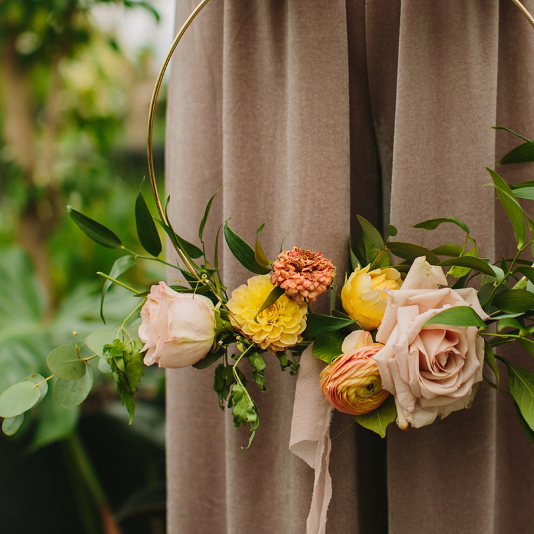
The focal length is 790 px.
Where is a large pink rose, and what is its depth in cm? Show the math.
Position in the image: (429, 350)
Opposite edges: (422, 258), (431, 421)
Apparent span = sqrt((431 - 422)**2 + (421 - 258)**2) = 163 px
Real span ~ 10.6 cm
Distance from the camera = focal length * real span / apparent span = 790 * 10.6 / 163 = 51.4 cm
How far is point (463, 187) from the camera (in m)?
0.608
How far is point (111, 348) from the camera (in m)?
0.522
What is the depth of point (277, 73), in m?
0.628
